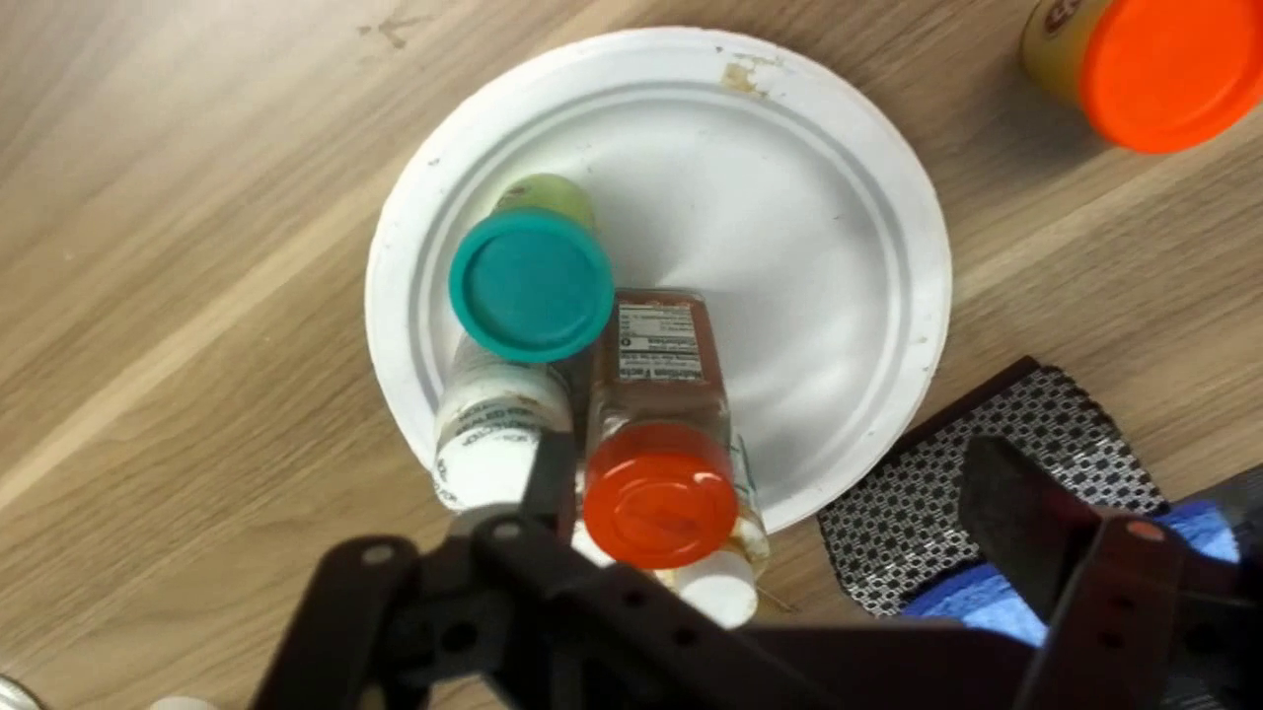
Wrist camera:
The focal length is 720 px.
How far away from the viewer does the teal lid sit (millimeters)? Format: JSON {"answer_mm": 225}
narrower than 77 millimetres, the teal lid? Format: JSON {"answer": true}
